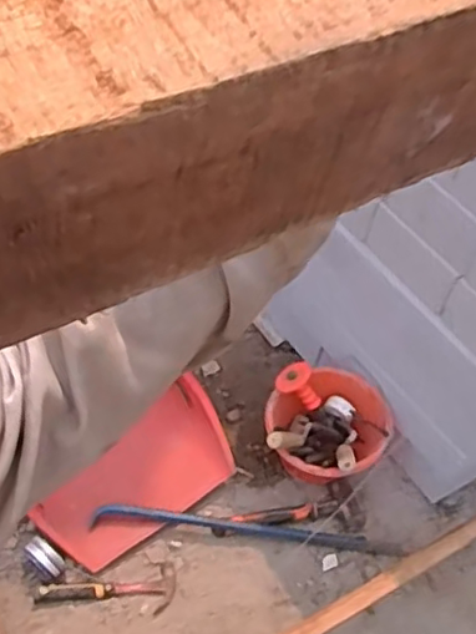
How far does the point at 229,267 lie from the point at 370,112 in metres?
0.175

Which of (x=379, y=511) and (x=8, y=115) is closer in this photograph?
(x=8, y=115)

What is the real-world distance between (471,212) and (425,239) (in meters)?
0.102

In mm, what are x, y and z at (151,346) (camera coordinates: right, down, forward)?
(-44, 15, 371)

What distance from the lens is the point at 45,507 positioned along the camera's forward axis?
1.459 meters

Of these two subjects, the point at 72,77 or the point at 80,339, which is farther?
the point at 80,339

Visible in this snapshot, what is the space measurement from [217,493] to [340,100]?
1466 millimetres

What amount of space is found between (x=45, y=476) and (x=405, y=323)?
1.234 meters

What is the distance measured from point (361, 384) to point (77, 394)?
1.280 m

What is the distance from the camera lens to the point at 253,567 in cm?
147.3

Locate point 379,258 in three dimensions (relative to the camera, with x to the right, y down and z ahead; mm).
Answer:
(257, -99, 1447)

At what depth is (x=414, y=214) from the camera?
133.3cm

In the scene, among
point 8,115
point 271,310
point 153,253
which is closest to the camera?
point 8,115

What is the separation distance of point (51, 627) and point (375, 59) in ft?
4.606

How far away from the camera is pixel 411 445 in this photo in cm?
153.3

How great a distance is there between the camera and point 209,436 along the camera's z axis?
1.577 m

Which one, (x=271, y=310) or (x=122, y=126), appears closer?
(x=122, y=126)

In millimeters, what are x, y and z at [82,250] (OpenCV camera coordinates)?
(-32, -13, 155)

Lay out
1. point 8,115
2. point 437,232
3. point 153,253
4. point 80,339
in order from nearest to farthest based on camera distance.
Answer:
point 8,115 → point 153,253 → point 80,339 → point 437,232

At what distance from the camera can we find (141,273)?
0.174 m

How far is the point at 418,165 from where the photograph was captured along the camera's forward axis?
0.213m

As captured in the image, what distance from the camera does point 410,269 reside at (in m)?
1.387

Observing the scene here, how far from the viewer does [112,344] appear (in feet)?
1.175
